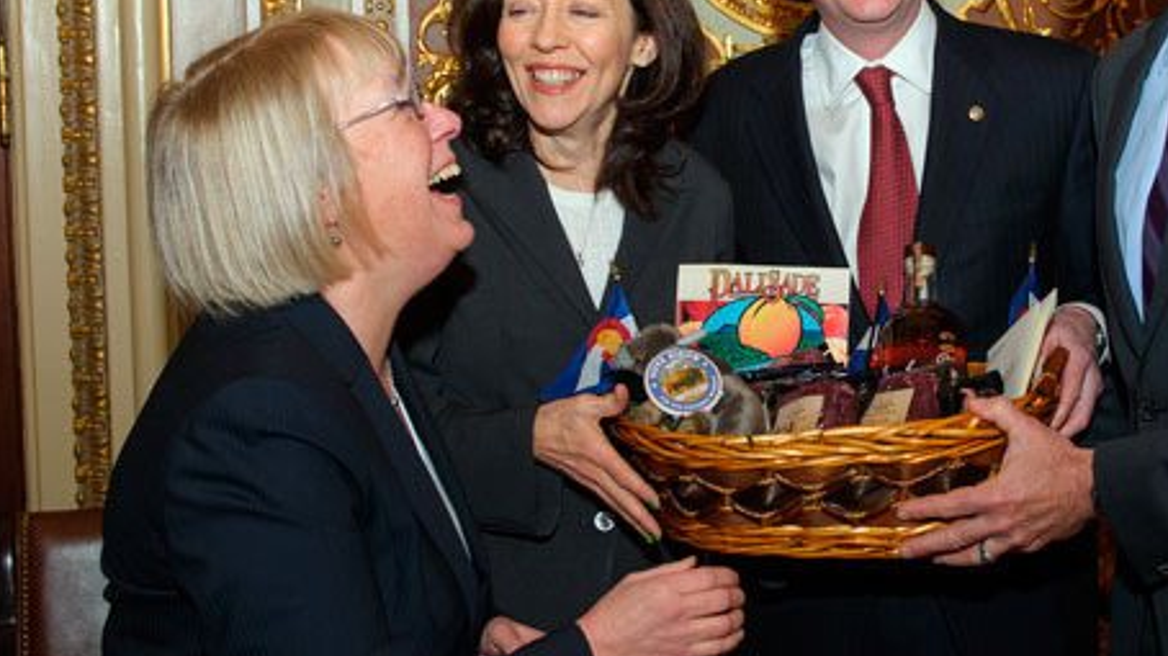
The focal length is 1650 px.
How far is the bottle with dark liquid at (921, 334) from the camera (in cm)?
215.0
